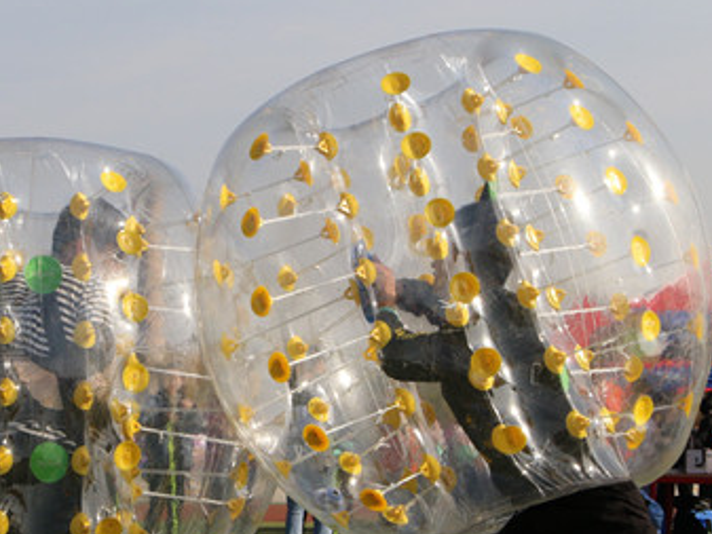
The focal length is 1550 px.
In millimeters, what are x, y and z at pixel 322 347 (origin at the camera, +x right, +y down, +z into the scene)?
(-103, 244, 4712)

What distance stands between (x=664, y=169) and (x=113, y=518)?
213cm

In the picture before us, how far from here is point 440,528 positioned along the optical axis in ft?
15.8

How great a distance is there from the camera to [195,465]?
5279 mm

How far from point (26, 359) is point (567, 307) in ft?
5.94

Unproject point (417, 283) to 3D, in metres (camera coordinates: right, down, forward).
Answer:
(0.18, 0.05, 4.58)

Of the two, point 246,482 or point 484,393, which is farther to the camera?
point 246,482

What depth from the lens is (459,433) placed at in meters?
4.63

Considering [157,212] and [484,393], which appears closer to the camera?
[484,393]

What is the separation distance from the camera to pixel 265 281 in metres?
4.79

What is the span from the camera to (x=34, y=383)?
5114 mm

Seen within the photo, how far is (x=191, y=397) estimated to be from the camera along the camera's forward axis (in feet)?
17.3

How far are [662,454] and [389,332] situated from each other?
1030 mm

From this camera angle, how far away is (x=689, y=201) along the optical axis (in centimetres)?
498

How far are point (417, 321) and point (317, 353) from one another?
344mm

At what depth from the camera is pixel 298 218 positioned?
4.76 meters

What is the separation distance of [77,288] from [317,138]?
39.7 inches

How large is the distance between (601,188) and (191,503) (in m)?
1.77

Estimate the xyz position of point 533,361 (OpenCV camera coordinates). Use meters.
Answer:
(0.52, 0.28, 4.56)

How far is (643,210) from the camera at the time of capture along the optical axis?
15.7 feet
